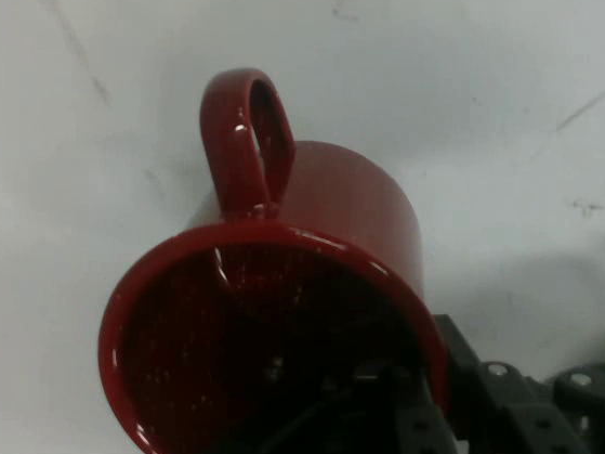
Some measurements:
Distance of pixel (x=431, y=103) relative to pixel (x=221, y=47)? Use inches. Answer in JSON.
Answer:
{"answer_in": 3.4}
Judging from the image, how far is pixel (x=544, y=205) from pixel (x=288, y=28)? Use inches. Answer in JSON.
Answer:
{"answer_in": 4.6}
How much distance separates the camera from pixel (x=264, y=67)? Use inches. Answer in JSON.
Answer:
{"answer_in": 10.2}
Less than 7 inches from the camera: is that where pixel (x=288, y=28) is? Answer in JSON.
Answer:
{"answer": false}
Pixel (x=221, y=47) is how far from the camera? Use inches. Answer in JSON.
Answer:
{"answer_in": 10.3}
